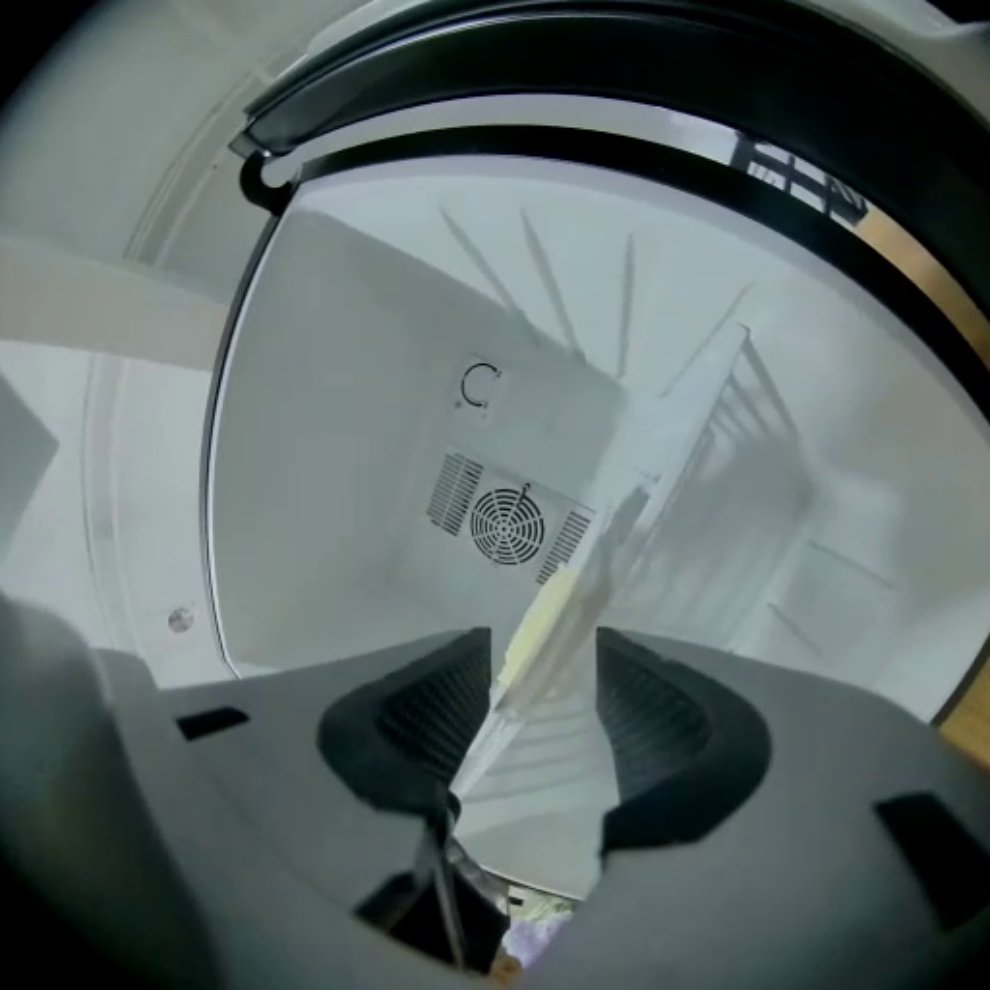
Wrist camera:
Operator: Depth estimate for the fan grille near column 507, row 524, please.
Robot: Its depth is about 29.7 cm.
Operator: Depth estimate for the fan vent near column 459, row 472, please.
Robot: Its depth is about 30.7 cm.
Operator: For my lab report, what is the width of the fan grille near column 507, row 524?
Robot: About 8.0 cm.
